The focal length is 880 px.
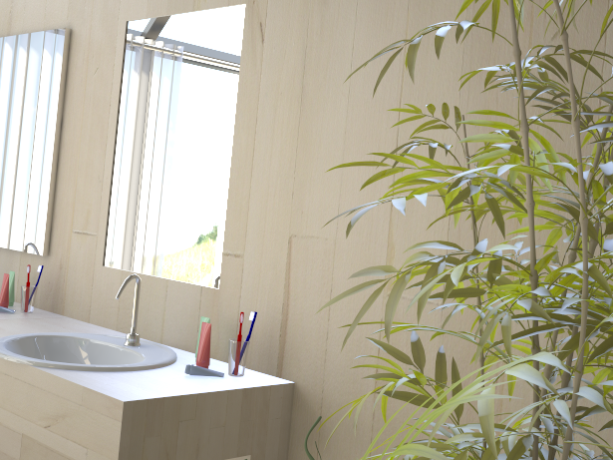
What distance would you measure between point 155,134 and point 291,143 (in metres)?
0.67

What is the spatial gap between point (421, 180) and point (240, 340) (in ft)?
3.50

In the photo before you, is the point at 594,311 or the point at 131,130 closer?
the point at 594,311

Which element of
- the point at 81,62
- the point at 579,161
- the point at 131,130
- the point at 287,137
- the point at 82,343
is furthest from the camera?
the point at 81,62

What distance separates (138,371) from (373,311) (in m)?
0.66

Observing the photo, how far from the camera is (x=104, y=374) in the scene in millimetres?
2330

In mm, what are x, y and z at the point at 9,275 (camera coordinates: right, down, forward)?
(-1134, 173, 3469)

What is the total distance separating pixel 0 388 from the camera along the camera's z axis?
8.14 feet

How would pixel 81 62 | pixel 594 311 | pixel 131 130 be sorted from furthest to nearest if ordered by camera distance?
pixel 81 62
pixel 131 130
pixel 594 311

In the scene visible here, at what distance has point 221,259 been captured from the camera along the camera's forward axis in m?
2.67

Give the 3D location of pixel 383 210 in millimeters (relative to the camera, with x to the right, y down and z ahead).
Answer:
(194, -50, 2218)

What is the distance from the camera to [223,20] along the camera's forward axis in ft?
8.96

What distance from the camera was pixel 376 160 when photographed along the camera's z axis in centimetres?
224

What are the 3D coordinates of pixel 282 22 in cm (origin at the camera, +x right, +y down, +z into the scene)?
(-7, -60, 253)

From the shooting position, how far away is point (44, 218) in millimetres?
3414

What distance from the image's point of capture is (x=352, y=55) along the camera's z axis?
232cm

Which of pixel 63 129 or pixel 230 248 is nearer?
pixel 230 248

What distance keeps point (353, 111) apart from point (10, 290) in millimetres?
1774

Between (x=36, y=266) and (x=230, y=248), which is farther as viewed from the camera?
(x=36, y=266)

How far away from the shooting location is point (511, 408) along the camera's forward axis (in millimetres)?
1924

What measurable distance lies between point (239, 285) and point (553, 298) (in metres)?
1.55

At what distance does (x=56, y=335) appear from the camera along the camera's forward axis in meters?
2.81

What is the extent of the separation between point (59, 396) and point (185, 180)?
0.84m
